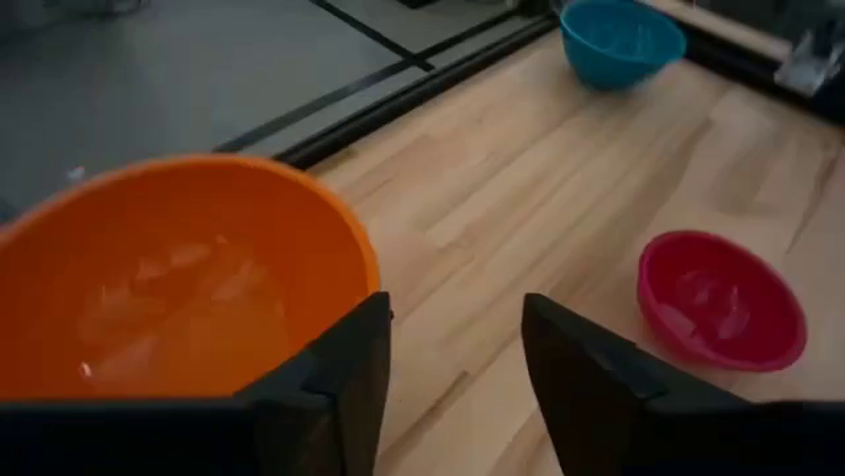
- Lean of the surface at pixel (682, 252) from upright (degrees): 39
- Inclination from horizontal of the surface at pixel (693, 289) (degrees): 29
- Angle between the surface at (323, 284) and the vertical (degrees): 33
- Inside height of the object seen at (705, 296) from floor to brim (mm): 40
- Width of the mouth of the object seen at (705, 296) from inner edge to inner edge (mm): 108
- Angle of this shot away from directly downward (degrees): 38
